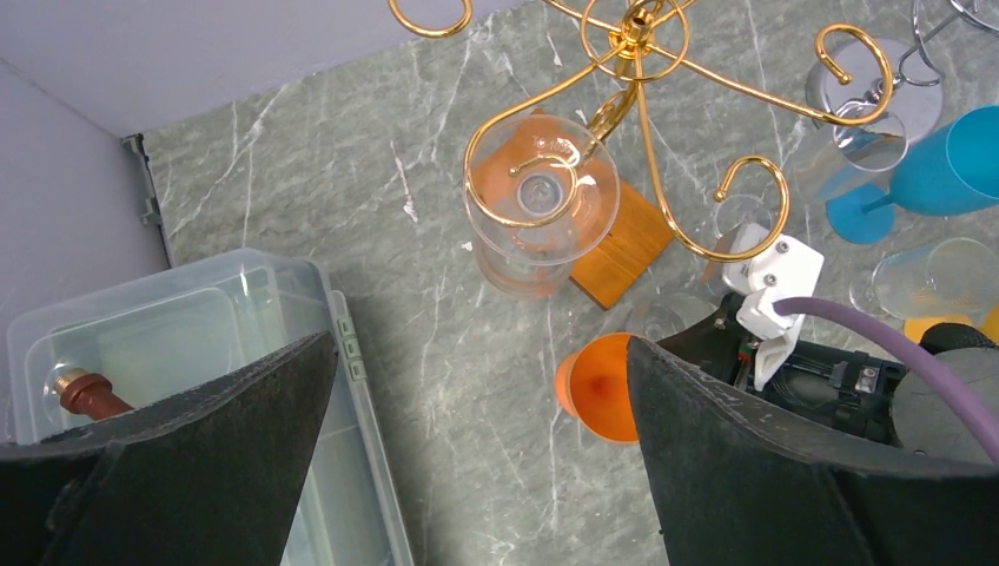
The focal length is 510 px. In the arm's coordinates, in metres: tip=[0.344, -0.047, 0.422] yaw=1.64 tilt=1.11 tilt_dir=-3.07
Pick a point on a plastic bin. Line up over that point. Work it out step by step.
Plastic bin: at (171, 329)
Where the gripper would land: (500, 386)
Error right in the picture ≈ -0.225 m
Error up in the picture ≈ 0.031 m
Picture right, in the arm's axes = (cos(yaw), sin(yaw)) = (cos(1.64), sin(1.64)) = (-0.069, 0.998)
Picture up, in the arm's axes = (-sin(yaw), cos(yaw)) = (-0.998, -0.069)
Move = error right × picture right + error up × picture up = -0.225 × (-0.069, 0.998) + 0.031 × (-0.998, -0.069) = (-0.015, -0.227) m
Goal = tip + move = (0.344, -0.047) + (-0.015, -0.227) = (0.329, -0.274) m
Distance to move = √((-0.015)² + (-0.227)²) = 0.227 m
Lined up to begin with (within 0.02 m)? 0.227 ≥ 0.02, so no
